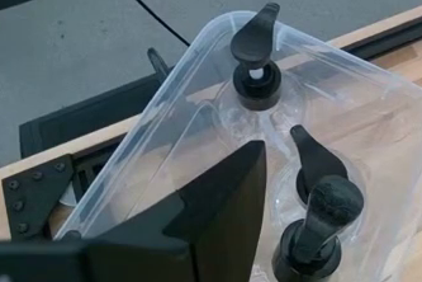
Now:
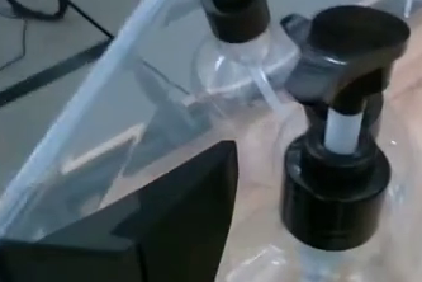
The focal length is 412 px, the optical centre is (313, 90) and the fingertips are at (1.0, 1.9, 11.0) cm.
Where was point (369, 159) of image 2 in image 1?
[328, 255]
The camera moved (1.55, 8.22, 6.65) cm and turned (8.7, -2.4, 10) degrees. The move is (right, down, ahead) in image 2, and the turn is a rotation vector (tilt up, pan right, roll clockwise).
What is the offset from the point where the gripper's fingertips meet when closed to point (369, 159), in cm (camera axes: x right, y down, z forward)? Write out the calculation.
Same point in image 1: (328, 255)
Lens distortion: small
Without the rotation = (328, 255) rotated by (-8.7, 2.4, -10) degrees = (384, 326)
Parallax in y = 326 - 159 = 167 px
Pixels from centre = 326 - 90 = 236 px
Depth = (focal length * move down - pixels from centre * move ahead) / parallax = (412 * 8.22 - 236 * 6.65) / 167 = (3386.64 - 1569.4) / 167 = 1817.24 / 167 = 10.9 cm
Right of the camera = (x - centre x) * depth / focal length = (369 - 313) * 10.9 / 412 = 1.5 cm
Down from the camera = (y - centre y) * depth / focal length = (159 - 90) * 10.9 / 412 = 1.8 cm
From the fingertips = (right, down, depth) - fingertips = (1.5, 1.8, 10.9) - (1.0, 1.9, 11.0) = (0.5, -0.1, -0.1) cm
Between the fingers? yes
